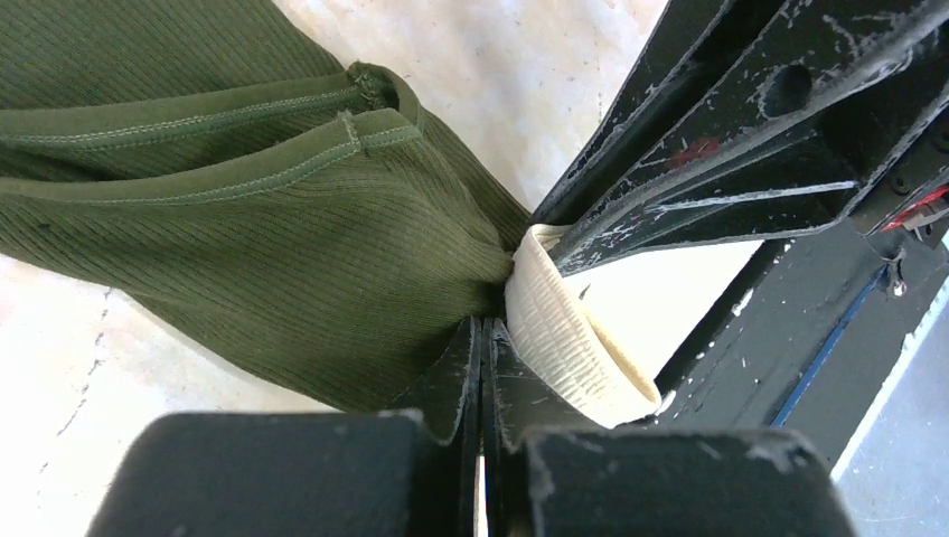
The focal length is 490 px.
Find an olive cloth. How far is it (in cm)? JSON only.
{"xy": [238, 181], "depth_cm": 10.9}
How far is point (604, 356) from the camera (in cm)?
11.7
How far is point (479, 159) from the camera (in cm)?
16.6
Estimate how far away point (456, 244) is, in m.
0.133
